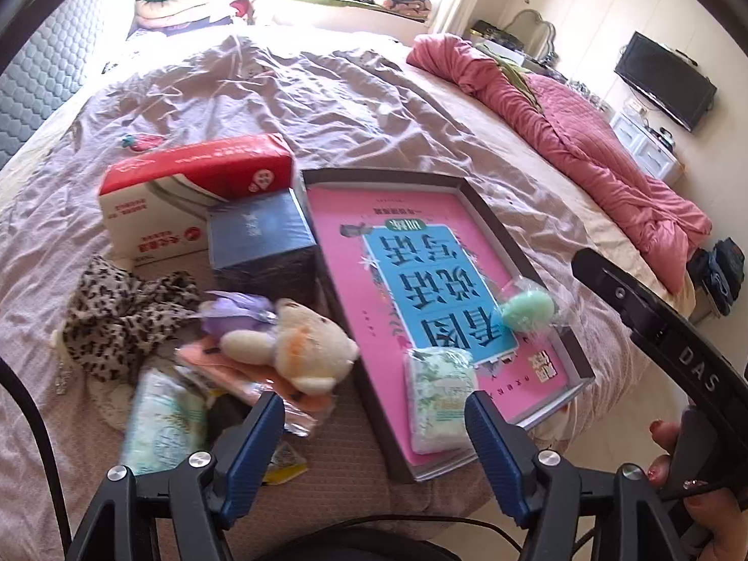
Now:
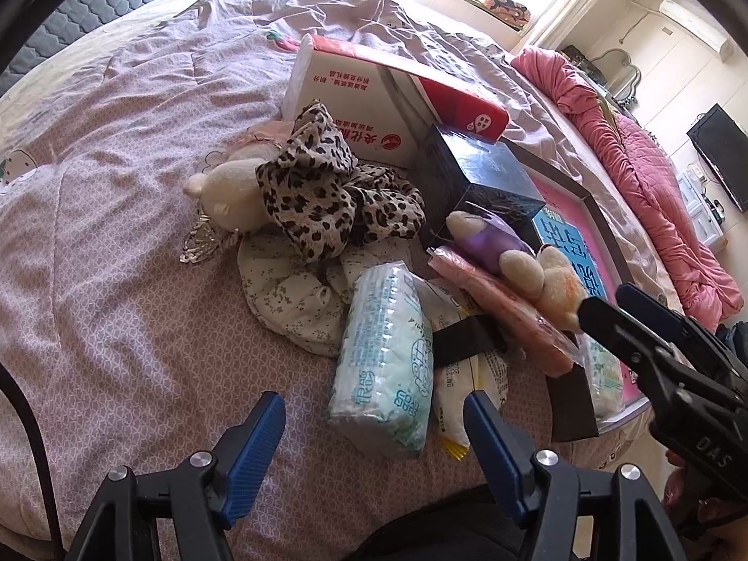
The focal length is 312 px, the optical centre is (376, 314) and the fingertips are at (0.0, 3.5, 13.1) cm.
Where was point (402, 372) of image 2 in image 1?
[145, 455]
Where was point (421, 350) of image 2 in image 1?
[167, 435]
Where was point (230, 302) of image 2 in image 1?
[92, 411]
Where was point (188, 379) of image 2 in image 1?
[78, 465]
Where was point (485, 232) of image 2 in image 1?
[208, 323]
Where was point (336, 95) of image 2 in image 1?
[130, 221]
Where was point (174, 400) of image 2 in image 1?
[75, 478]
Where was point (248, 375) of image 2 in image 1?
[107, 458]
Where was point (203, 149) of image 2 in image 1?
[68, 295]
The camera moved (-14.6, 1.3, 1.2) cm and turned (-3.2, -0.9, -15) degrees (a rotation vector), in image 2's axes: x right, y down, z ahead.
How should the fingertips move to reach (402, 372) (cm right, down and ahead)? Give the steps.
In image 1: (145, 455)
Lens distortion: too large to triangulate
Depth: about 11.3 cm
Right of the camera = (x - centre x) * depth / focal length = (402 - 376) * 11.3 / 312 = 0.9 cm
Down from the camera = (y - centre y) * depth / focal length = (372 - 314) * 11.3 / 312 = 2.1 cm
From the fingertips = (right, down, depth) - fingertips = (0.9, 2.1, 11.3) - (0.0, 3.5, 13.1) = (0.9, -1.4, -1.8) cm
Between the fingers? maybe
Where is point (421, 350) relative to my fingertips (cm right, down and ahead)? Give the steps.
In image 1: (167, 435)
Lens distortion: too large to triangulate
Depth: about 12.8 cm
Right of the camera = (x - centre x) * depth / focal length = (421 - 376) * 12.8 / 312 = 1.8 cm
Down from the camera = (y - centre y) * depth / focal length = (350 - 314) * 12.8 / 312 = 1.5 cm
From the fingertips = (right, down, depth) - fingertips = (1.8, 1.5, 12.8) - (0.0, 3.5, 13.1) = (1.8, -2.0, -0.3) cm
Between the fingers? no
